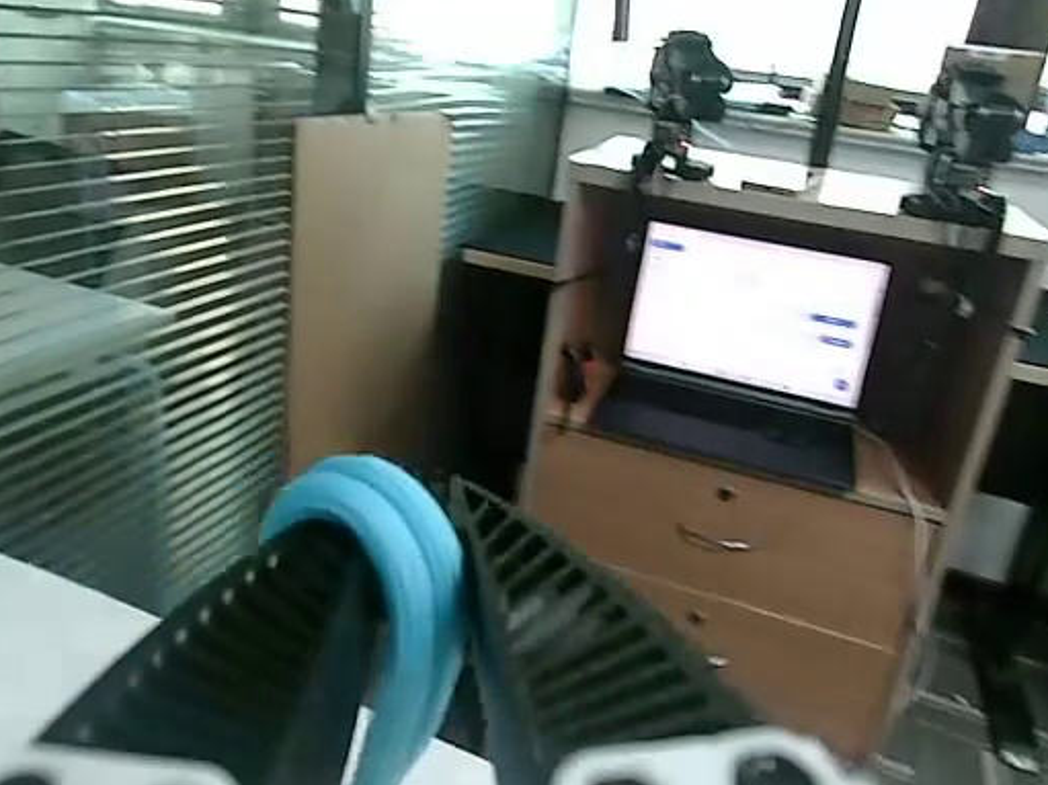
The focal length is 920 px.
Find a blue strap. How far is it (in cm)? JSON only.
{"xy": [421, 615], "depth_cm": 11.7}
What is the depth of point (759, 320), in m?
1.577
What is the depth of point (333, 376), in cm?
148.4
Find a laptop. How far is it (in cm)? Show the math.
Pixel: (749, 339)
Edge pixels: (626, 333), (864, 377)
Span in the image = sqrt((864 - 626)**2 + (377 - 333)**2) = 242 px
Actual span ~ 40.4 cm
Distance from the camera = focal length * actual span / span in the image = 920 * 40.4 / 242 = 153.6 cm
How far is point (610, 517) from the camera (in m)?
1.461
